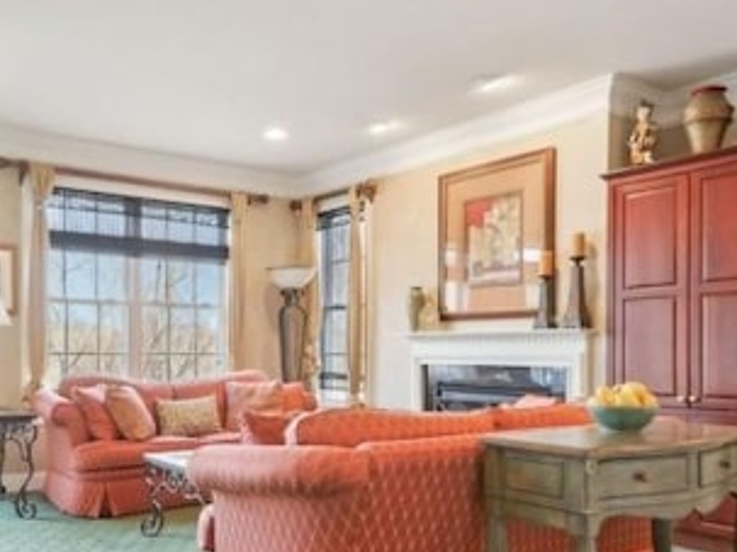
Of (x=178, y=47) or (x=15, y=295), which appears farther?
(x=15, y=295)

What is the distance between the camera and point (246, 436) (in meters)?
2.73

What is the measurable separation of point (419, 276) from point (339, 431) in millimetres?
3987

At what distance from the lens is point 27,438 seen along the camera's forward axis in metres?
5.37

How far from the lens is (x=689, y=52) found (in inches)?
195

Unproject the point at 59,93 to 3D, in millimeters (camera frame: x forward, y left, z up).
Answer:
(5001, 2098, 1237)

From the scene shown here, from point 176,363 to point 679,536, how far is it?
4.23 metres

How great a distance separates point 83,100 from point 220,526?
11.5 ft

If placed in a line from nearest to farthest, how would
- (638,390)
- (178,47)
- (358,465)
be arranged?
(358,465)
(638,390)
(178,47)

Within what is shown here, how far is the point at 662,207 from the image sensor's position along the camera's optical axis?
5.01 m

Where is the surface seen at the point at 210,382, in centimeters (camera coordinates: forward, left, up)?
(612, 132, -89)

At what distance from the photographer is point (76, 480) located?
4789 millimetres

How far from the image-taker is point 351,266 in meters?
6.97

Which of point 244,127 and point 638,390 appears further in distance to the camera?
point 244,127

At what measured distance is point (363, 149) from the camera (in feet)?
22.4

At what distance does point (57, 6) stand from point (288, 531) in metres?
2.87

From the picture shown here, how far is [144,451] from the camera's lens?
5.02 m

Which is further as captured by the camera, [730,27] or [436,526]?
[730,27]

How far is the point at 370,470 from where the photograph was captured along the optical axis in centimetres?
244

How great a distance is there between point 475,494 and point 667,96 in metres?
3.80

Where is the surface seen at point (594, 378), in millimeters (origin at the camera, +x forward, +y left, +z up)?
(5232, -1432, -689)

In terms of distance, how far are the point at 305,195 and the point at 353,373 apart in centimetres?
191

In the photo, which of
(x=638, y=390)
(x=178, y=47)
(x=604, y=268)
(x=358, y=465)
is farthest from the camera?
(x=604, y=268)
